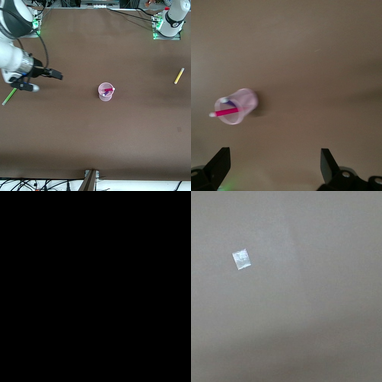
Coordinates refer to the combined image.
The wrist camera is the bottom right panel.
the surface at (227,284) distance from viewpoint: 49.6 cm
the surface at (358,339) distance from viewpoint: 51.2 cm
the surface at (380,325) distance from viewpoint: 51.4 cm
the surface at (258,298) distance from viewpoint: 50.0 cm
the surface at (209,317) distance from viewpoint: 49.5 cm
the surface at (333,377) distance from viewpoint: 51.0 cm
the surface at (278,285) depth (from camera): 50.2 cm
